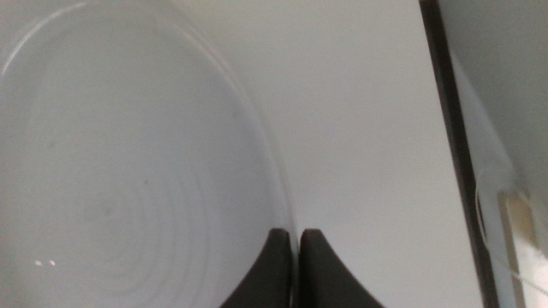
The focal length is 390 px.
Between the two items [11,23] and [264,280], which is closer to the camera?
[264,280]

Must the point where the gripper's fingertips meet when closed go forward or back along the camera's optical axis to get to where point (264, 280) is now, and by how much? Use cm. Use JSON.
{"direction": "back", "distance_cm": 3.4}

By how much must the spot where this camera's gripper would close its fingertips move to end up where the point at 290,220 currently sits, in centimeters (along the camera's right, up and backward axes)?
(0.2, -0.5, -9.2)

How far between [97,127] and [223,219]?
6.3cm

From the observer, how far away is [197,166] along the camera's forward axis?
0.504 feet

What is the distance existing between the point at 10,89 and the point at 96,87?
38 millimetres

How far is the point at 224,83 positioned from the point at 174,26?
0.041 metres

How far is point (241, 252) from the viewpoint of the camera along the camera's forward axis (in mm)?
155

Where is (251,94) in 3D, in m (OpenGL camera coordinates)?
(-0.013, 0.033, -0.215)

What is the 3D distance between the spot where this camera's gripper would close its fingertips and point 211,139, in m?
0.060

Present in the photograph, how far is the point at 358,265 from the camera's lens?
0.690 ft

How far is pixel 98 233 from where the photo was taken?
16.2 cm

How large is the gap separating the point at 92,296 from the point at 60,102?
0.271ft

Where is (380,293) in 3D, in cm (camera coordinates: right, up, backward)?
(5.7, -7.5, -20.9)

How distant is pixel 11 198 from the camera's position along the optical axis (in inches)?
6.56

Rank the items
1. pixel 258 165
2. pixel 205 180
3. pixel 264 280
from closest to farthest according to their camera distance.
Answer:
pixel 264 280 < pixel 205 180 < pixel 258 165

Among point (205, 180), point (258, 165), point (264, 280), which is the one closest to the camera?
point (264, 280)

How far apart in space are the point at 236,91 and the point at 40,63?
91 millimetres

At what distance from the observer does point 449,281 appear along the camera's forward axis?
20.0cm

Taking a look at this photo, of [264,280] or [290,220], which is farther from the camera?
[290,220]

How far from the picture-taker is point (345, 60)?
200 mm

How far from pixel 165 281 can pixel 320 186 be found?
3.67 inches

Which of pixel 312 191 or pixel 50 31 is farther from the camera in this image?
pixel 312 191

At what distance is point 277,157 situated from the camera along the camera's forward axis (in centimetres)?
21.4

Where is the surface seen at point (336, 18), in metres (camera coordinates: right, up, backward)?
(0.032, 0.069, -0.198)

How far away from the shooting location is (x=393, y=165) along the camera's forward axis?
7.79 inches

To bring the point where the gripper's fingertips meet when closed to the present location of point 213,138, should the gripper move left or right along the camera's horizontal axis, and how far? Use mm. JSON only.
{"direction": "left", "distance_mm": 31}
